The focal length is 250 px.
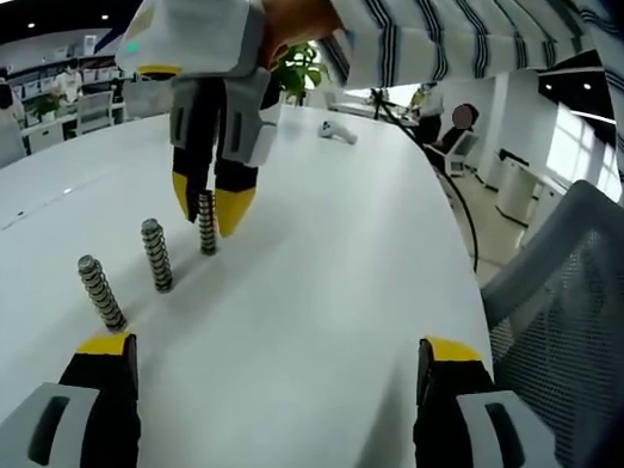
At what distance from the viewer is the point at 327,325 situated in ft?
0.558

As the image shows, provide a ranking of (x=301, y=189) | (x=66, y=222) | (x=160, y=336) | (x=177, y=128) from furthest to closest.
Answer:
(x=301, y=189)
(x=66, y=222)
(x=177, y=128)
(x=160, y=336)

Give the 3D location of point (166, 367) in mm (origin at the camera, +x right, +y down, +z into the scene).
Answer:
(-84, 81, 117)

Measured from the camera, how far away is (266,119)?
0.147m

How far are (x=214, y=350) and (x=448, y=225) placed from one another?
1.135 ft

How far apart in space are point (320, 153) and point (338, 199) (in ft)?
0.818

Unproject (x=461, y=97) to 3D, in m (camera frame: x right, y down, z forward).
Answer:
(3.165, -2.712, 3.964)

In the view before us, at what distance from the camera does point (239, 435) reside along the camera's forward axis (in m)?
0.095

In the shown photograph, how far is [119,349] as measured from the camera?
0.068 m

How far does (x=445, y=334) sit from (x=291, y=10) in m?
0.259

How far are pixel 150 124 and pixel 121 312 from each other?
35.69 inches

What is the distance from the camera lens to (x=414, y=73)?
0.162 meters

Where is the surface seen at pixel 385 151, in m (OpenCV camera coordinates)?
(0.226, -0.244, 0.705)

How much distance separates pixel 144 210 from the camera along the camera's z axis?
0.834 feet

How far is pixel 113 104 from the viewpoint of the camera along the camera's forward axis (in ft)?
6.570

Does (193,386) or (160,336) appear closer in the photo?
(193,386)

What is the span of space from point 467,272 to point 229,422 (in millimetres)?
267

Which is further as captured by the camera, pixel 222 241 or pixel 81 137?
pixel 81 137

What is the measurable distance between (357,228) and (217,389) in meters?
0.225

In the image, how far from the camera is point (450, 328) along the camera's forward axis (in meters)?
0.177

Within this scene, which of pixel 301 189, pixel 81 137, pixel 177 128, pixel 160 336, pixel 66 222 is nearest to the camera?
pixel 160 336

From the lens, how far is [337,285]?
20.5 cm
